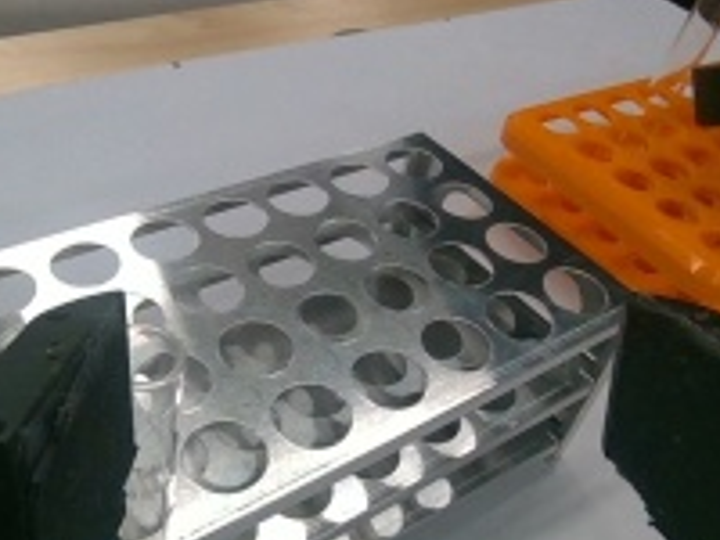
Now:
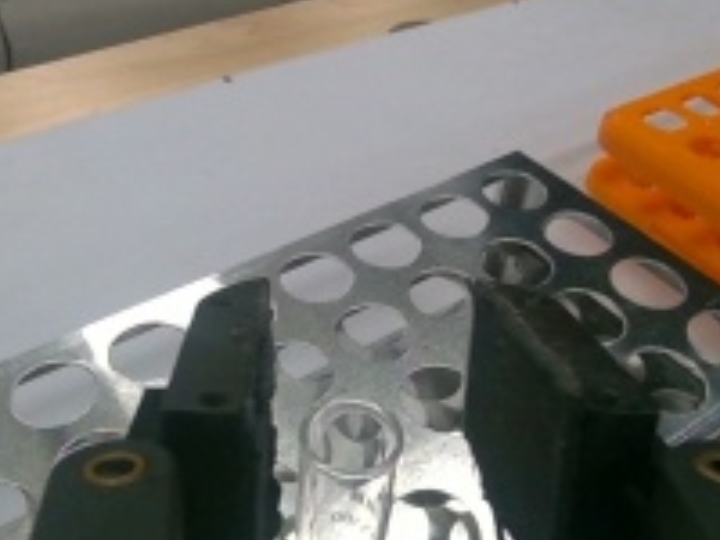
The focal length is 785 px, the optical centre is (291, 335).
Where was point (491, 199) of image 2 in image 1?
[396, 170]
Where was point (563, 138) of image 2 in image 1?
[477, 140]
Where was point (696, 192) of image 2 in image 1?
[578, 186]
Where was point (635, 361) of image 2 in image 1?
[493, 301]
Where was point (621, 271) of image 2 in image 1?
[494, 232]
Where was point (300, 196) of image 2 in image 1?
[235, 171]
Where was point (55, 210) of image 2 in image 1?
[5, 166]
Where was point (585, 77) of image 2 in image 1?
[502, 90]
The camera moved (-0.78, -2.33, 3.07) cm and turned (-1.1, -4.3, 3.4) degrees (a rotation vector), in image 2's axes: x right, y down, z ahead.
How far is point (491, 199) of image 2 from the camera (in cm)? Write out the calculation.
Same point in image 1: (396, 170)
Lens distortion: small
With the camera's turn undone = (396, 170) rotated by (1.1, 4.3, -3.4) degrees = (447, 144)
Disparity in y = 144 - 199 = -55 px
Pixels from centre = 144 - 335 = -191 px
Depth = (focal length * move down - pixels from centre * move ahead) / disparity = (785 * (-2.33) - (-191) * 3.07) / (-55) = (-1829.05 - (-586.37)) / (-55) = -1242.68 / (-55) = 22.6 cm
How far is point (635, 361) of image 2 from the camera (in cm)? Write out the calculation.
Same point in image 1: (493, 301)
Lens distortion: small
With the camera's turn undone = (493, 301) rotated by (1.1, 4.3, -3.4) degrees = (555, 271)
Disparity in y = 271 - 361 = -90 px
Pixels from centre = 271 - 335 = -64 px
Depth = (focal length * move down - pixels from centre * move ahead) / disparity = (785 * (-2.33) - (-64) * 3.07) / (-90) = (-1829.05 - (-196.48)) / (-90) = -1632.57 / (-90) = 18.1 cm
